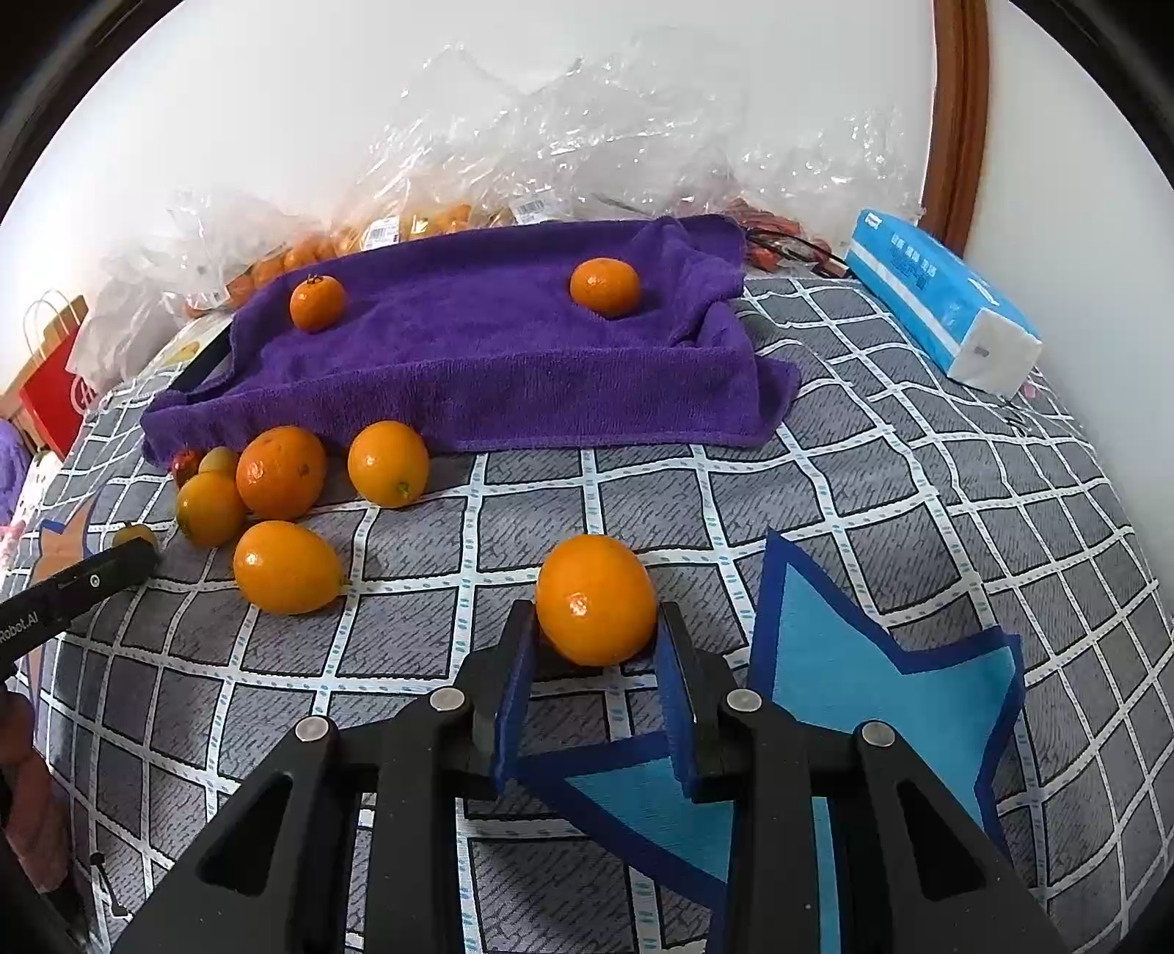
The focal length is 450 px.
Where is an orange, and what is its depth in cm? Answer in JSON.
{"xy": [593, 594], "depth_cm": 10.5}
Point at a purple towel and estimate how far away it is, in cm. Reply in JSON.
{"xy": [462, 339], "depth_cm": 23.0}
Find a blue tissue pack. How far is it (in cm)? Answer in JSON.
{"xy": [963, 323], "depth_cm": 17.9}
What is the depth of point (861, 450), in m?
0.157
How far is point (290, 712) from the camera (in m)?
0.100
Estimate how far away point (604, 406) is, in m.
0.164
